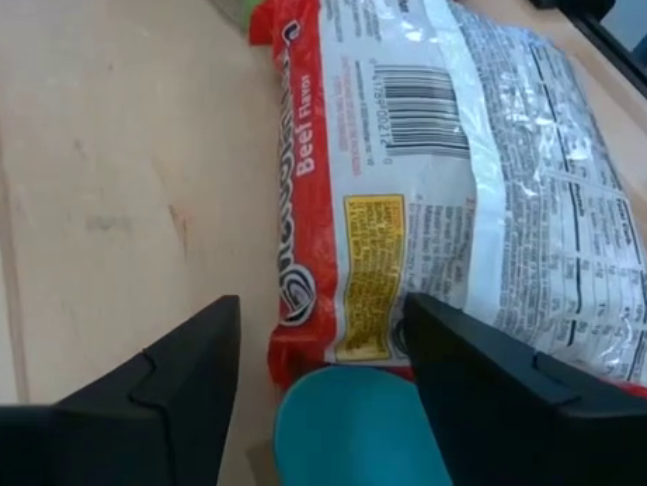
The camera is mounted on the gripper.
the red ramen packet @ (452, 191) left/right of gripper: right
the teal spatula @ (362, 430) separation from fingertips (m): 0.026
